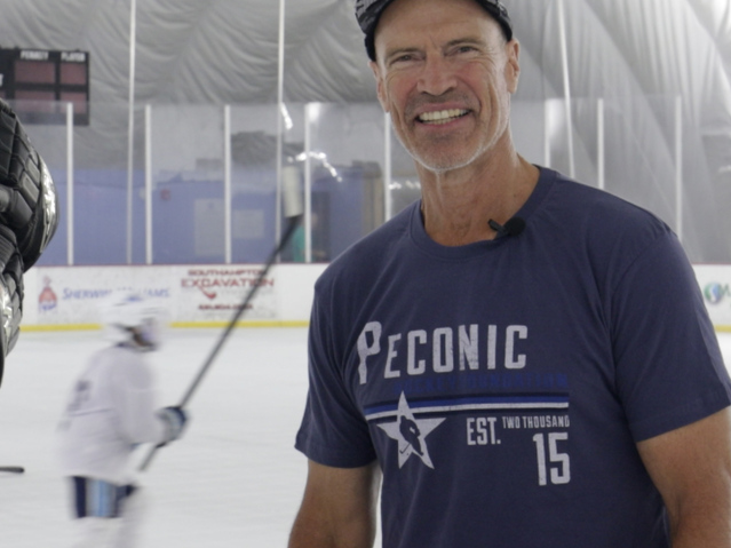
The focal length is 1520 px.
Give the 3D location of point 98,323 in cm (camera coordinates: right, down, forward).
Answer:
(-371, 69, 2099)

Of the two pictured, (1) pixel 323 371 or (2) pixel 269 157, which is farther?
(2) pixel 269 157

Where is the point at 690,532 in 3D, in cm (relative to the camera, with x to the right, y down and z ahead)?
(38, 30, 181)

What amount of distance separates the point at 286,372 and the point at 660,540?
13.4 metres

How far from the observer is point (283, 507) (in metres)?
7.90

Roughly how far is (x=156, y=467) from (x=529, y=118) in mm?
17881

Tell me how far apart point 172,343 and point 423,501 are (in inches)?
660

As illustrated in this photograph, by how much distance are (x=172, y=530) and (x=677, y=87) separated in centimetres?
2068

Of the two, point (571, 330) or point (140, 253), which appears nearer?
point (571, 330)

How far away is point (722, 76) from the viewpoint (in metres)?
25.6

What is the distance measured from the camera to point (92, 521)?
5.53 metres

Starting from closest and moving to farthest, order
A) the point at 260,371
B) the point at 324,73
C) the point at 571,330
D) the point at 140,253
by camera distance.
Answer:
the point at 571,330
the point at 260,371
the point at 140,253
the point at 324,73

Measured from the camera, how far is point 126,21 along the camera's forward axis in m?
26.5

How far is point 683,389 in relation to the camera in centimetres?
181

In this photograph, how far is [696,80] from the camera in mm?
25964

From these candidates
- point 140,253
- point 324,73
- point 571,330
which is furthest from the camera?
point 324,73

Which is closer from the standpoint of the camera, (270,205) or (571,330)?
(571,330)

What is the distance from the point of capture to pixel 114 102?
2373 centimetres

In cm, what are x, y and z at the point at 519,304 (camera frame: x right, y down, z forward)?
(19, 4, 189)

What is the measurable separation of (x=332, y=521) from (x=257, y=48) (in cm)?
2711

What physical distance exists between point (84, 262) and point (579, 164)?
8979mm

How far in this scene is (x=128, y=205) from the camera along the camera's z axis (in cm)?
2242

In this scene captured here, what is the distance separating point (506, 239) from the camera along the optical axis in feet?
6.33
